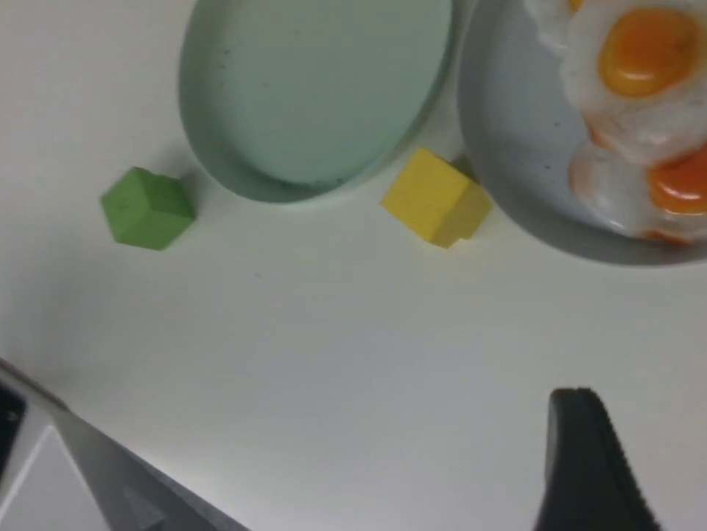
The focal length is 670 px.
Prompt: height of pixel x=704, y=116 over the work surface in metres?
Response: about 0.018 m

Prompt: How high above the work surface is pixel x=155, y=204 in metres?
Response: about 0.031 m

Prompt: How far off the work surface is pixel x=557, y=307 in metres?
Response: about 0.000 m

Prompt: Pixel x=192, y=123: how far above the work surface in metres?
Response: about 0.020 m

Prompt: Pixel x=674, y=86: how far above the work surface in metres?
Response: about 0.021 m

